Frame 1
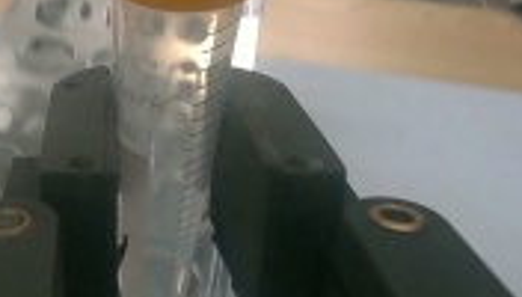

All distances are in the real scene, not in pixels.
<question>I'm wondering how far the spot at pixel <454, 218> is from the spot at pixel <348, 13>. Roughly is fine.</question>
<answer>0.16 m</answer>
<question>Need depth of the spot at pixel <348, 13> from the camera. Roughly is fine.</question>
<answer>0.39 m</answer>
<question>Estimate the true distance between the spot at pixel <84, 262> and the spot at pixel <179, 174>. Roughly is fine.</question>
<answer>0.02 m</answer>
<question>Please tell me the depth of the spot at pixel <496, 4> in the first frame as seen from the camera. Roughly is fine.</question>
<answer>1.73 m</answer>
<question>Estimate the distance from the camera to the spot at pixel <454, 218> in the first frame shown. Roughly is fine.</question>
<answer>0.27 m</answer>
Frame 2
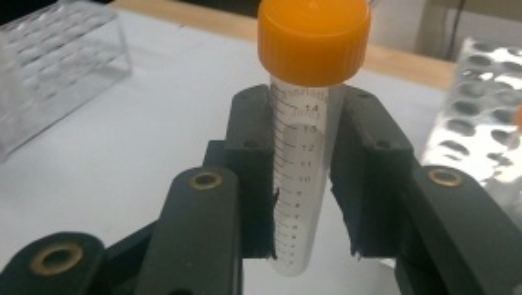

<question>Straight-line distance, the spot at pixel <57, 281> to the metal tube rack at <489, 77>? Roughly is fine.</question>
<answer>0.30 m</answer>
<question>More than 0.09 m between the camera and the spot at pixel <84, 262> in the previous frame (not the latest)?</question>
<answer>Nope</answer>
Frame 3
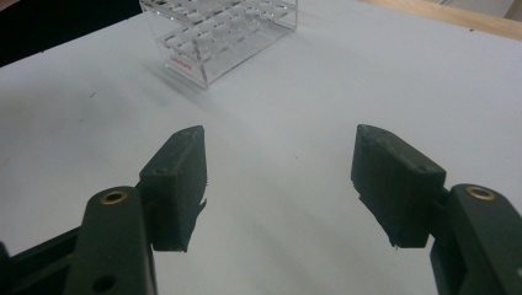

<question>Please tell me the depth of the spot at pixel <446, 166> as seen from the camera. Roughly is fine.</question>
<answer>0.20 m</answer>
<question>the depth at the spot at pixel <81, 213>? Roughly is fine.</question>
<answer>0.20 m</answer>
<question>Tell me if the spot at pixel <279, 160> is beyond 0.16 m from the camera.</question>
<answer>Yep</answer>
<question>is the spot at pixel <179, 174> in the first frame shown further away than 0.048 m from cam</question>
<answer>Yep</answer>
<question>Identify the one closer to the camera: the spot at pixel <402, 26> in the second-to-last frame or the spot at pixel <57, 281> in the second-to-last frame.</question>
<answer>The spot at pixel <57, 281> in the second-to-last frame</answer>
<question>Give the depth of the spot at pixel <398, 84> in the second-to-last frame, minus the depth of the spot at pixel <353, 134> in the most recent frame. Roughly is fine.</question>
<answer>0.18 m</answer>
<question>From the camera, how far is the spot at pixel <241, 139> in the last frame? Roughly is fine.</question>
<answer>0.23 m</answer>
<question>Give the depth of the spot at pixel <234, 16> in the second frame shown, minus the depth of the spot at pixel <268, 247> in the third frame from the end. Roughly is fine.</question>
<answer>0.51 m</answer>
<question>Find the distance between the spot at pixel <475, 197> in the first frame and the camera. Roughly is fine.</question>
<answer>0.28 m</answer>
